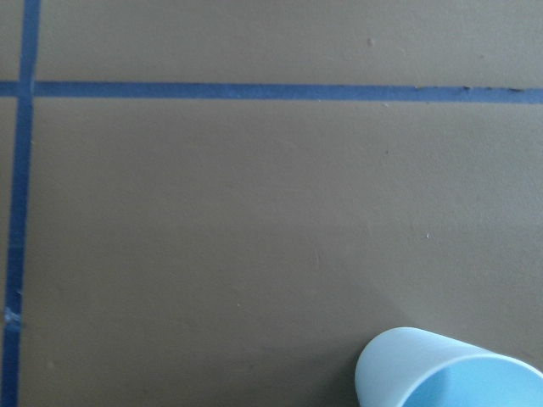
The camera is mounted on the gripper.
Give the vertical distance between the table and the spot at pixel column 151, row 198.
Its height is 0.0 cm.

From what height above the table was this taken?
It's 23.3 cm up.

